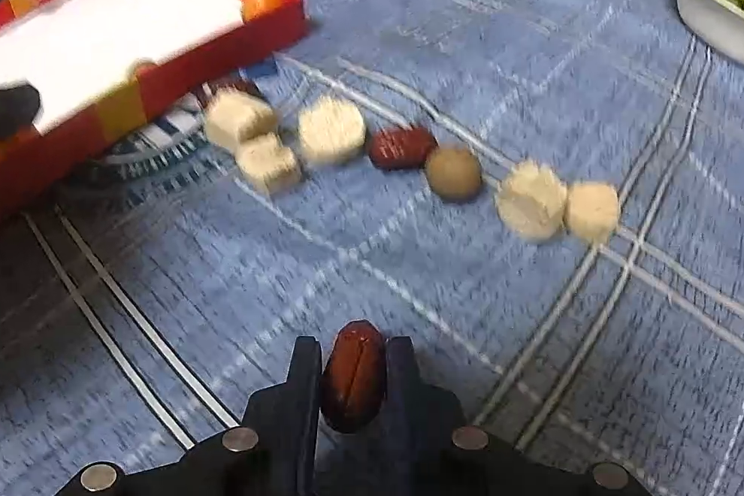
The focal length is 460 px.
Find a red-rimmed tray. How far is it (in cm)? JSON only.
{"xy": [69, 34], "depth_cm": 28.3}
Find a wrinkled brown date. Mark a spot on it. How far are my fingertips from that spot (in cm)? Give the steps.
Where the fingertips would meet: pixel (353, 370), depth ≈ 12.9 cm
Wrinkled brown date: pixel (353, 381), depth ≈ 11.2 cm
Ahead = object depth − fingertip depth = 11.2 − 12.9 = -1.7 cm
Right of the fingertips ≈ 0.0 cm
Down from the fingertips ≈ -0.2 cm
Straight-line distance = √(ahead² + right² + down²) = √((-1.7)² + 0.0² + (-0.2)²) = 1.7 cm
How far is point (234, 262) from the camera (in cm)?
16.5
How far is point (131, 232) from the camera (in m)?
0.177
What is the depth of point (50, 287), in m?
0.161
